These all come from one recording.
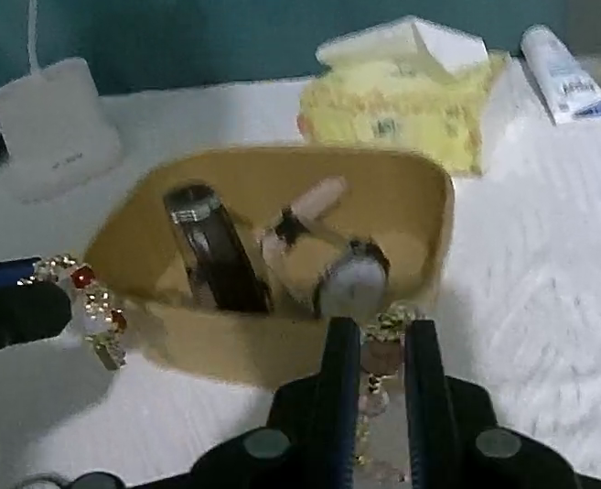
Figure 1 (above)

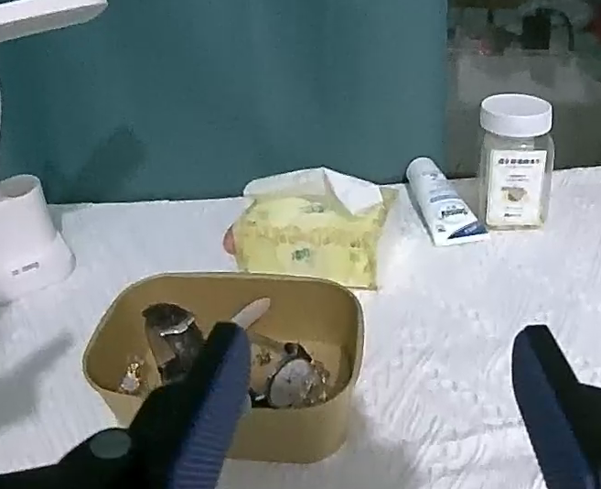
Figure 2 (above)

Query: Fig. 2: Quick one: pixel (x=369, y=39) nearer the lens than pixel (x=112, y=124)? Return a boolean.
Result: true
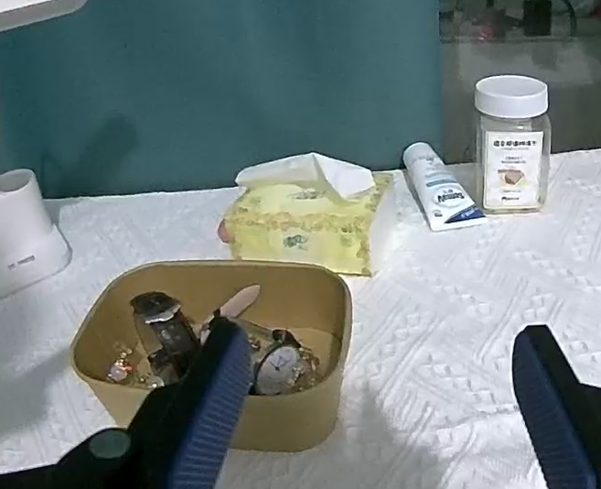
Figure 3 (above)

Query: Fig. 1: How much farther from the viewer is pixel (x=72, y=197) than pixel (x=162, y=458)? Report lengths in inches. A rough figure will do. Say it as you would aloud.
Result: seven inches
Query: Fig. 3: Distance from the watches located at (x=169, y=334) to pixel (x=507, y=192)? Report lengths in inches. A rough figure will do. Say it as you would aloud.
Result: twelve inches
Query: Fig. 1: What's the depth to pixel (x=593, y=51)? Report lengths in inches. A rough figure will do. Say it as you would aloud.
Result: seventeen inches
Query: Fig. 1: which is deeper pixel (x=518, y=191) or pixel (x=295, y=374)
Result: pixel (x=518, y=191)
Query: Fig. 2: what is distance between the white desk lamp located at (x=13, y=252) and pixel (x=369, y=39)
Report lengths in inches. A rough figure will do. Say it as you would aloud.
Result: fifteen inches
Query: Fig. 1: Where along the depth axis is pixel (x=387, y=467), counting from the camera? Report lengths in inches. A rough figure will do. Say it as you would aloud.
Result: eight inches
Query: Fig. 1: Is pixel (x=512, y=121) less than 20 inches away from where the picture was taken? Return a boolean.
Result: true
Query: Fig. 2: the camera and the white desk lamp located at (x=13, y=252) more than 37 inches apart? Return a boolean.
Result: false
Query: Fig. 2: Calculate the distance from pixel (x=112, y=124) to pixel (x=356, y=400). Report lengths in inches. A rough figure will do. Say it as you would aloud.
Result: fifteen inches
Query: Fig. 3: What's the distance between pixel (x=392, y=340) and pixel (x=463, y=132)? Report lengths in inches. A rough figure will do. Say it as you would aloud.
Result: eleven inches
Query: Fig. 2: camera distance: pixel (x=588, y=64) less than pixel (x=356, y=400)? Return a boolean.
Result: false
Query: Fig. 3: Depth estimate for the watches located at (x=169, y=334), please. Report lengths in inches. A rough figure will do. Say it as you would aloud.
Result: twelve inches
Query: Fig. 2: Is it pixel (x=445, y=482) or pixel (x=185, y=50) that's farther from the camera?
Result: pixel (x=185, y=50)
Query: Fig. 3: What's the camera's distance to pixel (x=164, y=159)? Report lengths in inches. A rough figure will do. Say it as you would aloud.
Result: twenty-three inches
